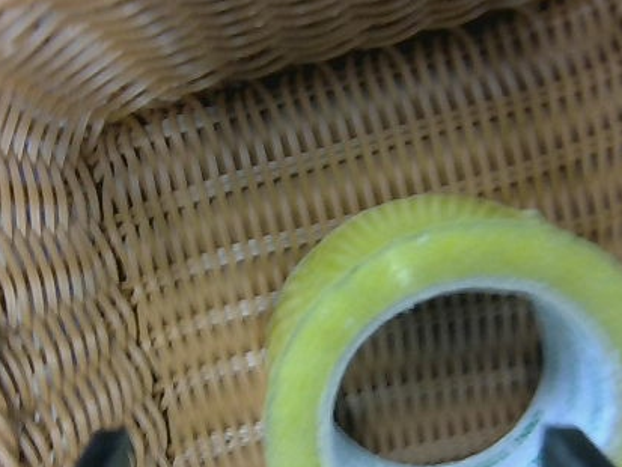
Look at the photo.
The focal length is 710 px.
How much distance separates the camera from the spot at column 303, row 273?
Answer:
20.8 centimeters
What's the camera depth reading for the spot at column 210, row 207?
Answer:
22.4 centimeters
At what distance from the camera does the spot at column 365, row 56 appear?
Answer:
22.1 centimeters
The spot at column 118, row 244 is how far from the camera?
Answer:
22.5 centimeters
which one closer to camera, the spot at column 59, row 387 or the spot at column 160, row 372?
Answer:
the spot at column 59, row 387
What is the depth value of the spot at column 83, row 235?
Answer:
21.6 centimeters
